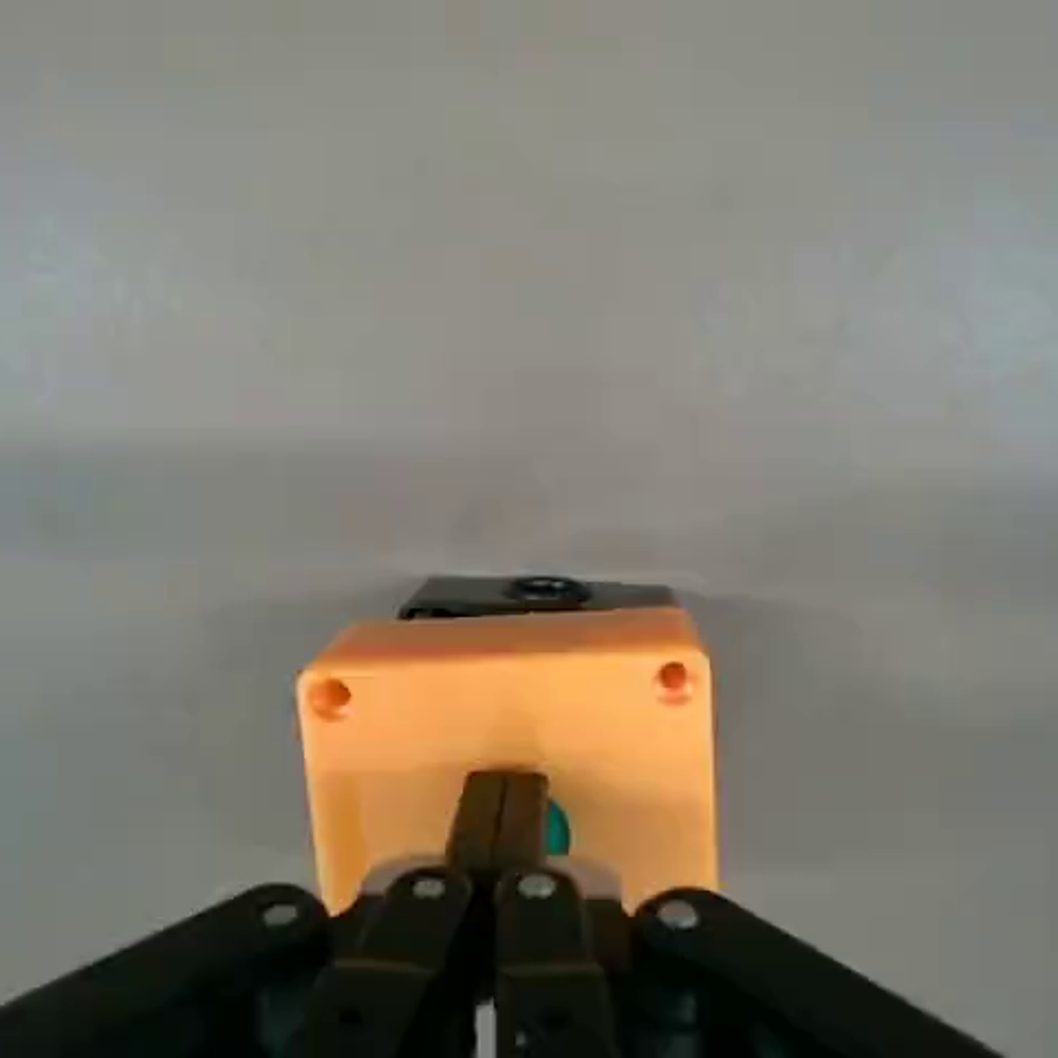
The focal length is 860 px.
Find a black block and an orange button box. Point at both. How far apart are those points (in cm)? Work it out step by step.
Black block: pixel (474, 594), depth ≈ 22.2 cm
Orange button box: pixel (375, 737), depth ≈ 16.0 cm
Gap in the image plane ≈ 2.7 cm
Depth gap = 22.2 − 16.0 = 6.2 cm
Total distance = √(gap in the image plane² + depth gap²) = √(2.7² + 6.2²) = 6.8 cm
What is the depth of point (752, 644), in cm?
23.5
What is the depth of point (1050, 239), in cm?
21.8
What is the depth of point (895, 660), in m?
0.235
